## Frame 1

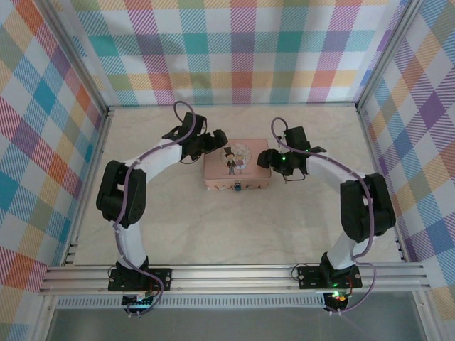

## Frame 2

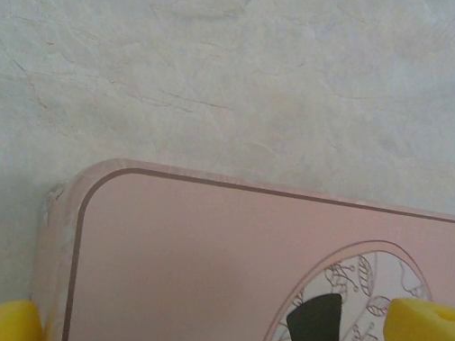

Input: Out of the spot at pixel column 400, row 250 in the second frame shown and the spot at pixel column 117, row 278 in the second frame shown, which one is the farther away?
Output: spot at pixel column 400, row 250 in the second frame shown
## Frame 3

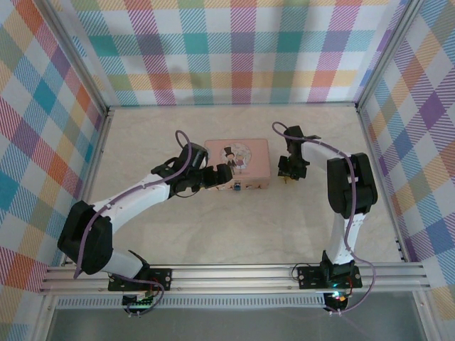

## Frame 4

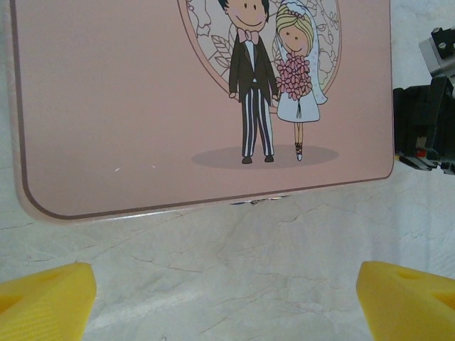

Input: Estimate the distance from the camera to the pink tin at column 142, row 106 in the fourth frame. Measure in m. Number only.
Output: 0.113
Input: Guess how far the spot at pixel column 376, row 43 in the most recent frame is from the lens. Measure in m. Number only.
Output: 0.205
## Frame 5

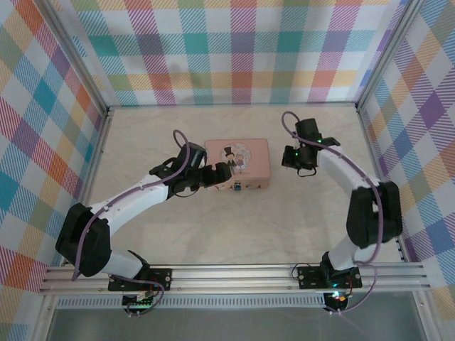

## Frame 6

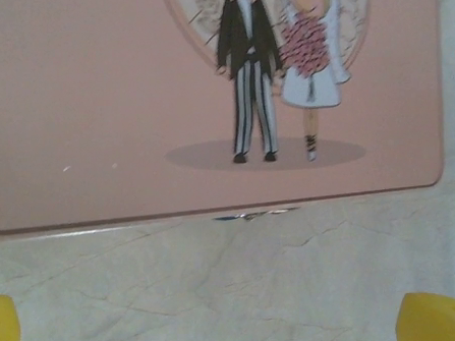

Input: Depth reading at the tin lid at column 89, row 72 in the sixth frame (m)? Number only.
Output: 0.116
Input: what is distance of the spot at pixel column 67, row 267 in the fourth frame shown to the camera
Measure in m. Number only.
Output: 0.084
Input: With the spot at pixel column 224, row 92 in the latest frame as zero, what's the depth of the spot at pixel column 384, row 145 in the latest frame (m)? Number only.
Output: 0.057
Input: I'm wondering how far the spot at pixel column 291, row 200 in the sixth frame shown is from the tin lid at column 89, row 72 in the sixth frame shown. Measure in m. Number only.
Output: 0.093
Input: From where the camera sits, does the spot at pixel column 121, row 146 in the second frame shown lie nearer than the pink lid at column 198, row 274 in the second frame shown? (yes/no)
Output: No.
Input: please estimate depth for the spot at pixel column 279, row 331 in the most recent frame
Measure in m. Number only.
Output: 0.277
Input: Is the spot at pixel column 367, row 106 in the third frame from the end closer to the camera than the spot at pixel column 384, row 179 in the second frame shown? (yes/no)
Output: Yes.
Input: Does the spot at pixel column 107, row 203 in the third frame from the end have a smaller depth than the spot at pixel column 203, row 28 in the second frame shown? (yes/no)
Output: Yes.
